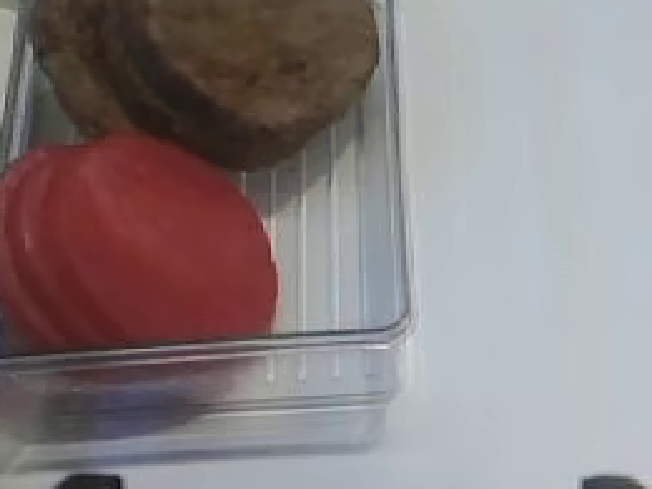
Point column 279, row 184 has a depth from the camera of 45.0cm.
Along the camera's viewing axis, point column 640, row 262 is 41.6cm out.
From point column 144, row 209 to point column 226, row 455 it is 8.3cm.
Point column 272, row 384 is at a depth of 40.4cm.
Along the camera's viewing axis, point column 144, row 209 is 38.8cm out.
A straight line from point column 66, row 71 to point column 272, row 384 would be 12.9cm long.
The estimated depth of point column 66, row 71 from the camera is 42.6cm.
